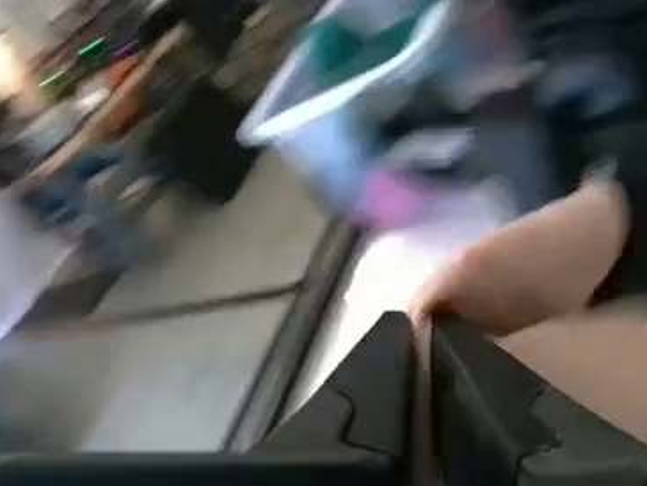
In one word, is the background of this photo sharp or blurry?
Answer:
Blurry
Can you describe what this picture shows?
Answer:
A blurry view past dark gripper jaws shows a person's bare skin, a pale basket-like container with colourful items in it, and a cluttered room with a light floor.
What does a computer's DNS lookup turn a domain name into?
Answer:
An IP address
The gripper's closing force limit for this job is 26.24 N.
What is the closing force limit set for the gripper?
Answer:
The gripper's closing force limit is 26.24 N.
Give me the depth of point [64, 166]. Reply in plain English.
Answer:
Roughly 3.50 meters.
